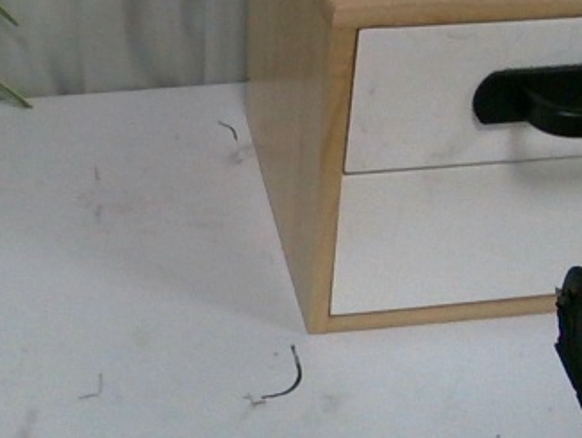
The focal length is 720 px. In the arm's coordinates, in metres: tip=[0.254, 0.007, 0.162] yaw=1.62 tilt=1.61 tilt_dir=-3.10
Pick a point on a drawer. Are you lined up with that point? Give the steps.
Drawer: pixel (486, 231)
Going straight down, the gripper lands: below the image
Gap right in the image ≈ 0.162 m
Gap up in the image ≈ 0.238 m
Image right, in the arm's axes = (cos(yaw), sin(yaw)) = (cos(1.62), sin(1.62)) = (-0.049, 0.999)
Image up, in the arm's axes = (-sin(yaw), cos(yaw)) = (-0.999, -0.049)
Move = gap right * image right + gap up * image up = 0.162 * (-0.049, 0.999) + 0.238 * (-0.999, -0.049) = (-0.246, 0.150) m
New position = tip + move = (0.254, 0.007) + (-0.246, 0.150) = (0.008, 0.157) m
Distance to move = sqrt((-0.246)^2 + 0.150^2) = 0.288 m
Lined up (within 0.02 m)? 0.288 >= 0.02, so no
